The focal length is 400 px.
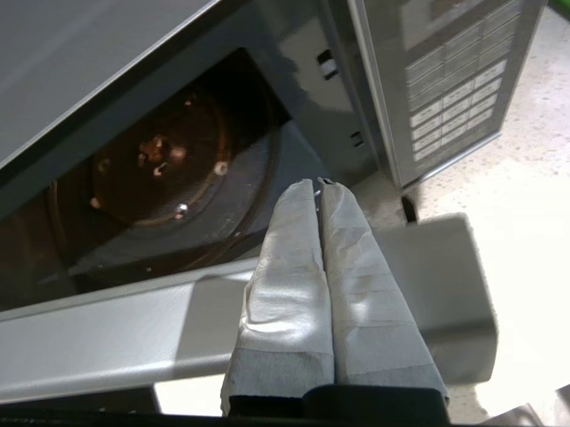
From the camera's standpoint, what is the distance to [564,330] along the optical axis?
1.049ft

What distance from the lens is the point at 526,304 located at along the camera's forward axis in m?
0.333

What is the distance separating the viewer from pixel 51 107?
151mm

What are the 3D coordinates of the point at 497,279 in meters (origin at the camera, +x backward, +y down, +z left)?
(-0.345, 0.057, -0.183)

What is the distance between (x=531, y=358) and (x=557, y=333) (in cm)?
2.9

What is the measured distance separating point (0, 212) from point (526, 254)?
374 millimetres

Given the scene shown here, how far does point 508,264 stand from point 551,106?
0.483 ft

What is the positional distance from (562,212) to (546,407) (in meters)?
0.159

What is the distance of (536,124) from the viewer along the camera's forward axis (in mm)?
358

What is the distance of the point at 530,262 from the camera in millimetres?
338

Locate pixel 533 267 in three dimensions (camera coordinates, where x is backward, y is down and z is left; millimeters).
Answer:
(-337, 45, -209)

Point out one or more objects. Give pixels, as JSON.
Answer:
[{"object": "glass turntable", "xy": [158, 165]}, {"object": "door", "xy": [65, 339]}, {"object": "keypad panel", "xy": [455, 97]}]

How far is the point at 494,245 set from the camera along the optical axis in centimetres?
35.1

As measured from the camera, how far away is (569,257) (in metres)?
0.329

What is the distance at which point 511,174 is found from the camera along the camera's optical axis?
14.05 inches
